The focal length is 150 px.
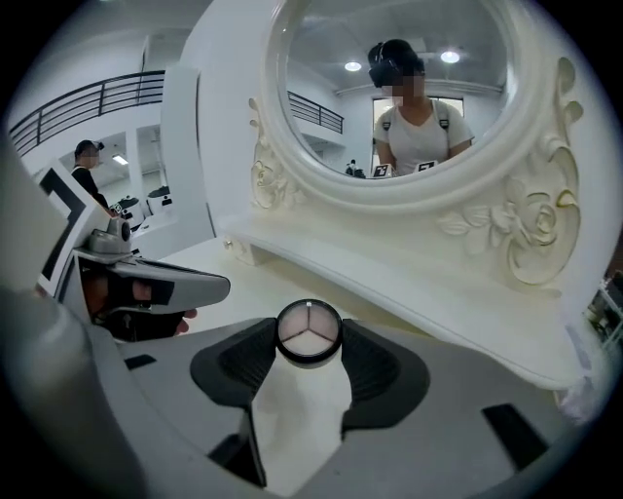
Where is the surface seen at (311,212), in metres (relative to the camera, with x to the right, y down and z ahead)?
(0.002, -0.073, 0.302)

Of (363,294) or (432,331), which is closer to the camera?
(432,331)

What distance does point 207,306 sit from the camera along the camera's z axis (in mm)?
224

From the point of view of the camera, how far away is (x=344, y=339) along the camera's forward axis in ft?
0.293

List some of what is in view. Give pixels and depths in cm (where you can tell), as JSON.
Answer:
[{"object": "small round compact", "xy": [309, 330], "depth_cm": 9.5}, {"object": "mirror", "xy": [389, 87]}]

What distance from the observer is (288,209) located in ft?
1.132

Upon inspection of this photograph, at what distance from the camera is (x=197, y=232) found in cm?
100.4

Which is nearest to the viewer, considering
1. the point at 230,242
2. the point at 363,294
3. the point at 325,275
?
the point at 363,294

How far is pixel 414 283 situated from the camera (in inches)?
5.54

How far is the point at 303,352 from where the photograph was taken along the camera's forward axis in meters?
0.086

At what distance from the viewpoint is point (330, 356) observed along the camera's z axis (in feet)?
0.280

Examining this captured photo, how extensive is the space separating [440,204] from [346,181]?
0.138m

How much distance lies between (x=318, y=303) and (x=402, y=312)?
7.9 centimetres

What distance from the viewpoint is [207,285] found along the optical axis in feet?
0.378

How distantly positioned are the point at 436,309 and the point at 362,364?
94mm

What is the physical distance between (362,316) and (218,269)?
1.087ft

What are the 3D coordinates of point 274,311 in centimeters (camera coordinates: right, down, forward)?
(-5.8, 10.3, 22.5)

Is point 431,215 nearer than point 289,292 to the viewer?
Yes
